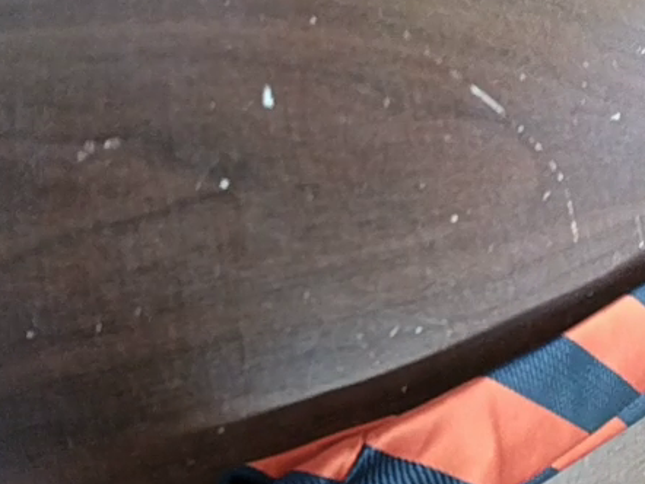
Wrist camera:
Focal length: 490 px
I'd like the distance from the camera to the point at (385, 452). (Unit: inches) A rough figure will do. around 4 in
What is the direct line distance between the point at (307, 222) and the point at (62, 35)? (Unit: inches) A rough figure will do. around 3 in
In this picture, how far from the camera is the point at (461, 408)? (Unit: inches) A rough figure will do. around 4 in
